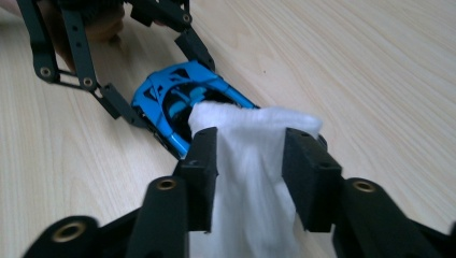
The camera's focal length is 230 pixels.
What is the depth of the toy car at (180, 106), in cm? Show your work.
Physical size ≈ 6.3 cm
Edge pixels: (150, 127), (221, 78)
Size in pixels = √((221 − 150)² + (127 − 78)²) = 86 px
Depth = focal length × physical size ÷ size in pixels = 230 × 6.3 ÷ 86 = 16.8 cm
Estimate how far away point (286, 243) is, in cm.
11.9
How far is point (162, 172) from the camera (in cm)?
16.6
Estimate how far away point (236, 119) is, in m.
0.128
